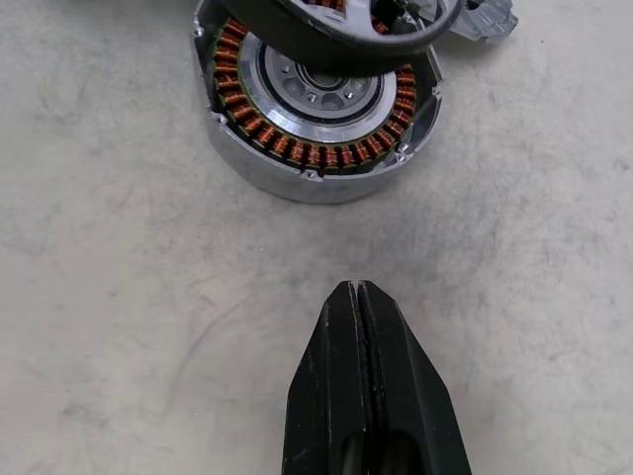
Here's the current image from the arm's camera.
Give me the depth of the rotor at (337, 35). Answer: Around 7 centimetres.
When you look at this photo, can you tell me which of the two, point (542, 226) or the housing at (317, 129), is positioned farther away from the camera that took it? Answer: Point (542, 226) sits farther back.
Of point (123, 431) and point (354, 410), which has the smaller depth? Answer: Point (354, 410) is closest.
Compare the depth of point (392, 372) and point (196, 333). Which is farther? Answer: Probably point (196, 333).
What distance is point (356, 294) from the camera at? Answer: It's roughly 9 centimetres from the lens.
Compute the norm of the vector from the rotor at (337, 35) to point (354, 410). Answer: Best guess: 7 centimetres.
